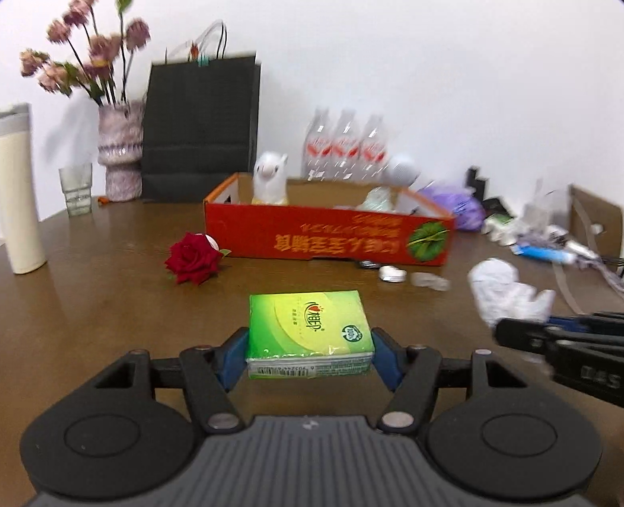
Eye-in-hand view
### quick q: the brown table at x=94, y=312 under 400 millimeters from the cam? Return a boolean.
true

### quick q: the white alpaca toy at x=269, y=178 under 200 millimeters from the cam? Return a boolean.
false

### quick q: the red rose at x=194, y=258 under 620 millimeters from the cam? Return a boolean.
true

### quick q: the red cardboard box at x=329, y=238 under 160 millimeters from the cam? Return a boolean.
false

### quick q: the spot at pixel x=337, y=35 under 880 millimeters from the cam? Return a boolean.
true

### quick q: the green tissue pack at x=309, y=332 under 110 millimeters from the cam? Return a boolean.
false

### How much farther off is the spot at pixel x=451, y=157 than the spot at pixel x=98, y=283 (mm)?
430 millimeters

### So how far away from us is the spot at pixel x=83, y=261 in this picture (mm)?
311 millimeters

